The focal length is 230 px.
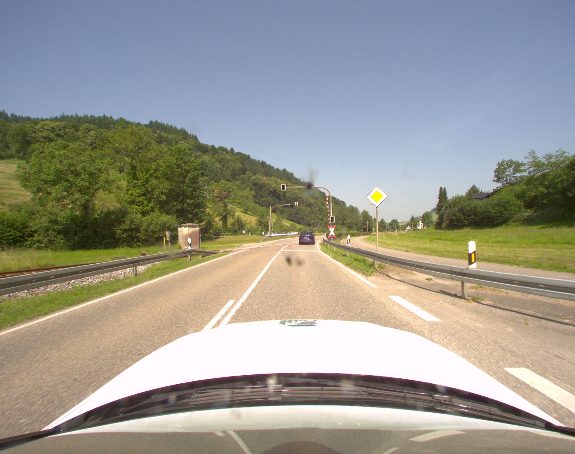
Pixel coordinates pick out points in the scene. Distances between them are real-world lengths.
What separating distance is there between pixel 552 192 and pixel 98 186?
86461 millimetres

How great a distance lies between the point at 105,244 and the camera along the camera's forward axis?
29.8 meters

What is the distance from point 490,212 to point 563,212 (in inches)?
665

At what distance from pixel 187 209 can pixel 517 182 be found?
95.8 meters

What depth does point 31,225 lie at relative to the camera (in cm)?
2672

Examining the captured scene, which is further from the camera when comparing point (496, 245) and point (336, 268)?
point (496, 245)

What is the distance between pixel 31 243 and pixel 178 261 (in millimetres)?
26473

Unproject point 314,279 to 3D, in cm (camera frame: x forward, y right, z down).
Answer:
(753, 90, 169)

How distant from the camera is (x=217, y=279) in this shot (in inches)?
293

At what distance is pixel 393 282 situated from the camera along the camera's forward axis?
22.3 ft

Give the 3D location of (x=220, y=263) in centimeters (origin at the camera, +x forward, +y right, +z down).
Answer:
(1130, -321, 177)

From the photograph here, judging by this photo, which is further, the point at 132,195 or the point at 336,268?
the point at 132,195

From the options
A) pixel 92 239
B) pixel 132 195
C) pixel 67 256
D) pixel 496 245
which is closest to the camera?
pixel 496 245

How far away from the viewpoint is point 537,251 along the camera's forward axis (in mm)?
9414

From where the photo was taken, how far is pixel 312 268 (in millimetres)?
9678

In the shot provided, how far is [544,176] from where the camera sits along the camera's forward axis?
58.4m

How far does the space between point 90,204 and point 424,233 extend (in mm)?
38995

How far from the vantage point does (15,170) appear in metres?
23.5

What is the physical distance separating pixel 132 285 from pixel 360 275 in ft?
23.5

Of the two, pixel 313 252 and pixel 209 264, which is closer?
pixel 209 264

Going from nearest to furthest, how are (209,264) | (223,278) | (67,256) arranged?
(223,278) < (209,264) < (67,256)

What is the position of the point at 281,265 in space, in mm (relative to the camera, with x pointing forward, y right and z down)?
(10544, -253, 1728)

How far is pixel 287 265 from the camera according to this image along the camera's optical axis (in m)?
10.7
